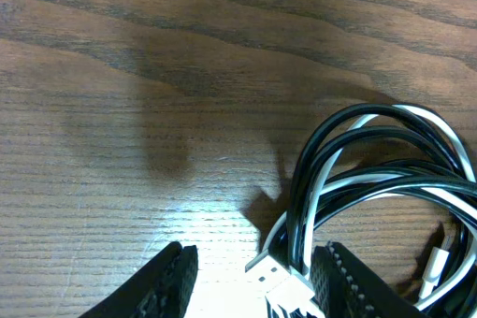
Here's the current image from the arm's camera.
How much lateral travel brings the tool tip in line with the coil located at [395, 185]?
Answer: The left/right displacement of the coil located at [395, 185] relative to the tool tip is 0.055 m to the right.
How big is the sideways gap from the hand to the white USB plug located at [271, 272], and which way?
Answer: For the fingers to line up with the white USB plug located at [271, 272], the hand should shift 0.006 m to the right.
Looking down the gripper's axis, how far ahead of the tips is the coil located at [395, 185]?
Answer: In the pointing direction, the distance still to close between the jaws and the coil located at [395, 185] is 0.030 m.
